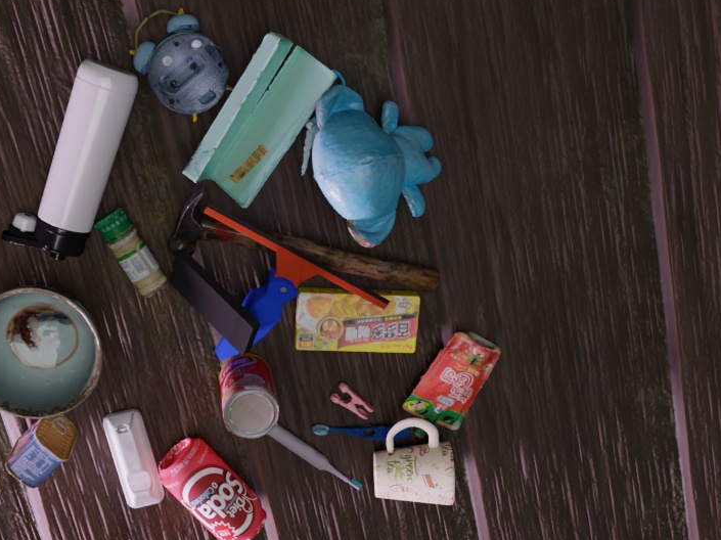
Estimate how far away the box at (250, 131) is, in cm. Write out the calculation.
Opposite edges: (307, 51), (223, 190)
True size parallel to the image plane ≈ 18.4 cm
Size in pixels = √((307 − 223)² + (190 − 51)²) = 162 px
Focal length ≈ 940 px
Depth = focal length × true size / size in pixels = 940 × 18.4 / 162 = 106.8 cm
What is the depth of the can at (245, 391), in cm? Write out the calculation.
Opposite edges: (249, 353), (249, 439)
True size parallel to the image plane ≈ 10.4 cm
Size in pixels = 439 − 353 = 86 px
Depth = focal length × true size / size in pixels = 940 × 10.4 / 86 = 113.7 cm
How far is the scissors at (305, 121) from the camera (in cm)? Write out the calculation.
Opposite edges: (335, 69), (264, 175)
True size parallel to the image plane ≈ 15.0 cm
Size in pixels = √((335 − 264)² + (175 − 69)²) = 128 px
Depth = focal length × true size / size in pixels = 940 × 15.0 / 128 = 110.2 cm
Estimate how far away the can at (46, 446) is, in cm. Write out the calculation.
Opposite edges: (11, 474), (72, 421)
True size parallel to the image plane ≈ 9.9 cm
Size in pixels = √((72 − 11)² + (474 − 421)²) = 81 px
Depth = focal length × true size / size in pixels = 940 × 9.9 / 81 = 114.9 cm
